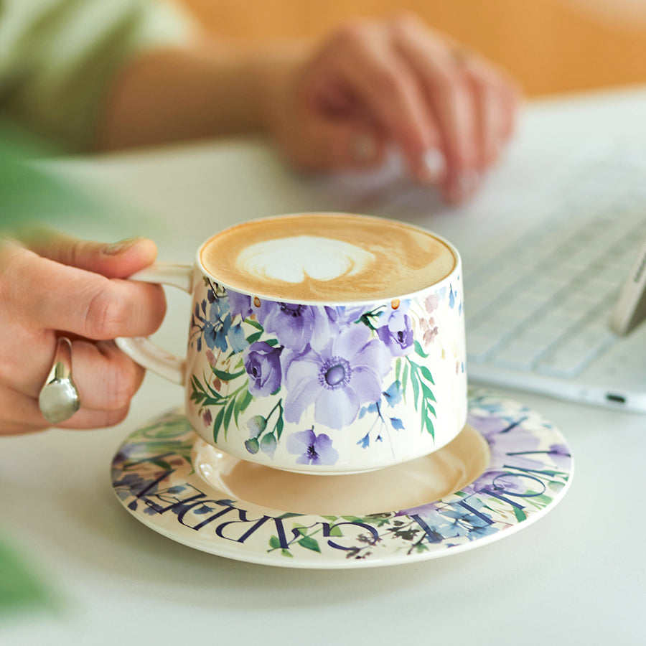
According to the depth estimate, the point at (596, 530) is 41.1 cm from the camera.
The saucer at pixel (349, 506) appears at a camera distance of 41.2 cm.
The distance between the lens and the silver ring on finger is 41.8 cm.
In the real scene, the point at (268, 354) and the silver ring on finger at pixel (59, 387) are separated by 7.8 cm, point to point.
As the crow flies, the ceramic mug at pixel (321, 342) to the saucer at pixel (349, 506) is 6.2 cm.
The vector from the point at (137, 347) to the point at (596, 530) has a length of 17.0 cm.
